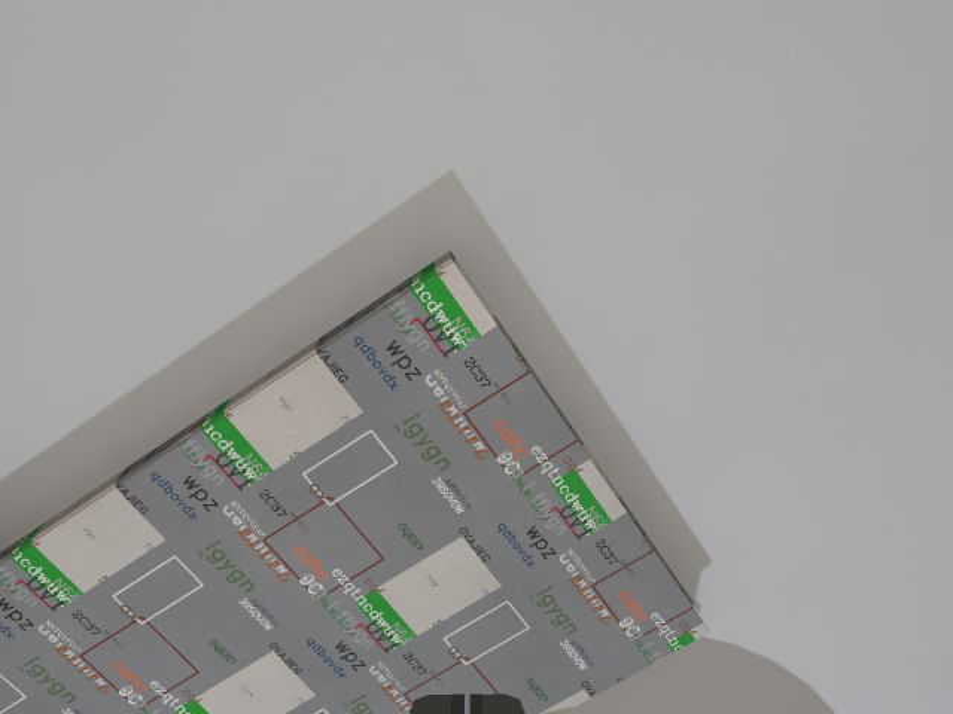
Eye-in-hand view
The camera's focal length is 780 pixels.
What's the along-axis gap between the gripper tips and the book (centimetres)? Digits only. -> 9.6
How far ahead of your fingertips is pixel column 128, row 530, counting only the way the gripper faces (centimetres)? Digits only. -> 9.4
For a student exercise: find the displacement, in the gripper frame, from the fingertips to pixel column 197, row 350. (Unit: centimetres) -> left 7.6, up 2.1 and forward 10.7
